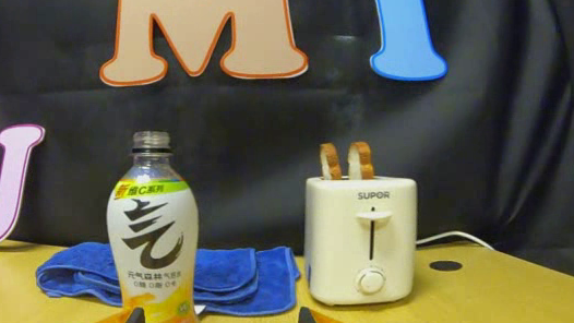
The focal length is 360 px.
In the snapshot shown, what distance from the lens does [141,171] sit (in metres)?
0.20

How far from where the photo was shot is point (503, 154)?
1.883ft

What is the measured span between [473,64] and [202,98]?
0.50 m

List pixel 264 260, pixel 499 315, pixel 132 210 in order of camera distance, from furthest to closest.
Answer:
pixel 264 260
pixel 499 315
pixel 132 210

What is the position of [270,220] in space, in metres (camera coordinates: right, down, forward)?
(-0.027, 0.113, 0.582)

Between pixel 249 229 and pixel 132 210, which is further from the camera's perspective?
pixel 249 229

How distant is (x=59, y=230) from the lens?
56.1 cm

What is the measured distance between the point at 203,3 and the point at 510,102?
60.3cm

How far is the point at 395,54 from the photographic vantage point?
1.895 feet

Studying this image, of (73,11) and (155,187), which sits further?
(73,11)

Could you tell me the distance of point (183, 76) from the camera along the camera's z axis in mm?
554

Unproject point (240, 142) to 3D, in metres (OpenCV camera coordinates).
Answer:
(-0.075, -0.036, 0.571)

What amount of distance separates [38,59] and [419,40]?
0.73 metres

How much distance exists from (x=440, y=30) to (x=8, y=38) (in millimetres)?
882

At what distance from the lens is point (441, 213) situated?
1.923 ft

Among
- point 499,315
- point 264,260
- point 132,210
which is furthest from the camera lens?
point 264,260

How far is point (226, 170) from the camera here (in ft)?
1.88

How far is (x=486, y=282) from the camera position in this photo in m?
0.40

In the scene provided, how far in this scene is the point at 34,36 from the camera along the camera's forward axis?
53.6 centimetres

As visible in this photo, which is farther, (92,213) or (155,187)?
(92,213)

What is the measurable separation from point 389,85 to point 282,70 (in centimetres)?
18.8

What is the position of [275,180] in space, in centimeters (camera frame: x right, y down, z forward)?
(-1.8, 3.6, 58.3)

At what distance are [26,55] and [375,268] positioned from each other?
74.4 centimetres
